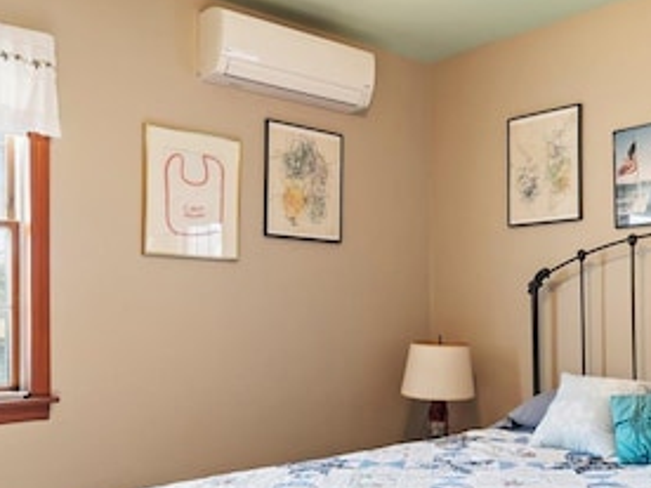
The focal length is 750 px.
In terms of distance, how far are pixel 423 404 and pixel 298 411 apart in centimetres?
83

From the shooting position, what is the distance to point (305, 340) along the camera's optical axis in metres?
3.77

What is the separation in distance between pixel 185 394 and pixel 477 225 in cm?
173

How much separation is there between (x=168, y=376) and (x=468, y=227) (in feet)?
5.70

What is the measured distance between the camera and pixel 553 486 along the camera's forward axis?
219 centimetres

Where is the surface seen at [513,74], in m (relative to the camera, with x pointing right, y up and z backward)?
(0.97, 0.87, -3.87)

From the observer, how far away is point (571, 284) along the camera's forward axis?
3484 millimetres

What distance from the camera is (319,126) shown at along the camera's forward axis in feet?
12.7

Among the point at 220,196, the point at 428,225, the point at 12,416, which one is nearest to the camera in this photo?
the point at 12,416

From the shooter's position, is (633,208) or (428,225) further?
(428,225)

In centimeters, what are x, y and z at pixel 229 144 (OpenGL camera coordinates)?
(-41, 44, -357)

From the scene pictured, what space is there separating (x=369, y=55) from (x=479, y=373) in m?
1.73

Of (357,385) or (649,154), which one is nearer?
(649,154)

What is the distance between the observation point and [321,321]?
12.6ft

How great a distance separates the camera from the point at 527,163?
12.2 feet

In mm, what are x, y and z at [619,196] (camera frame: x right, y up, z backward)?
(1336, 216, -3300)

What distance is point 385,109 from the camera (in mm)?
4147

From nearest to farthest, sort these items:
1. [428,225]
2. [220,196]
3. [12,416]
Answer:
[12,416] < [220,196] < [428,225]

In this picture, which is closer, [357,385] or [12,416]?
[12,416]

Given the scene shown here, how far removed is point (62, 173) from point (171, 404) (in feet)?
3.41

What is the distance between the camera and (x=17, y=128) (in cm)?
304

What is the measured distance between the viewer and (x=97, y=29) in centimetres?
330

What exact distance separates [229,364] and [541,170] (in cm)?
176
